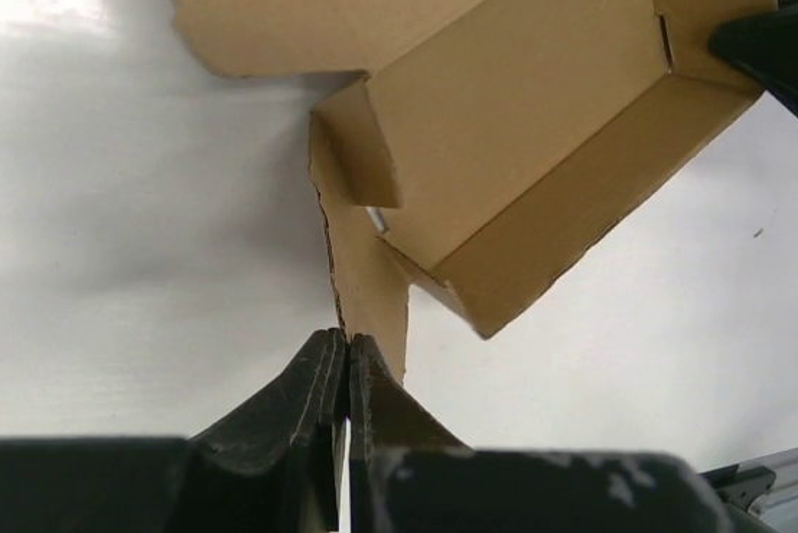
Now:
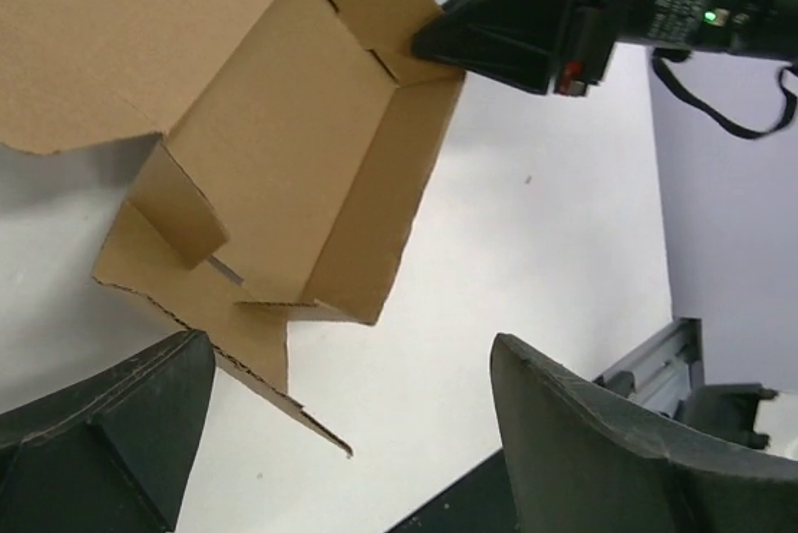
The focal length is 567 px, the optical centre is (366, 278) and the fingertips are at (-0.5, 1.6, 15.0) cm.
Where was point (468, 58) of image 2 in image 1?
[775, 77]
